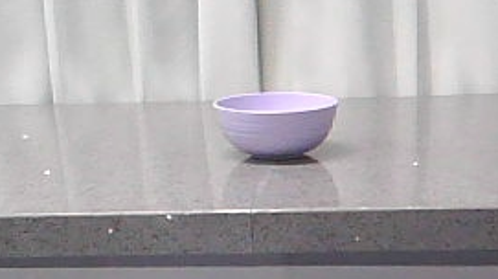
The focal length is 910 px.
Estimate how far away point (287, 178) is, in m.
0.885
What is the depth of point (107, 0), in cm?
137.7
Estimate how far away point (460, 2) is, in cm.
134.2
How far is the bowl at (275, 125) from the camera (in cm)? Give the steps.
Physical size ≈ 11.4 cm
Edge pixels: (221, 125), (331, 125)
Size in pixels = 331 - 221 = 110 px
Distance = focal length * physical size / size in pixels = 910 * 11.4 / 110 = 94.3 cm
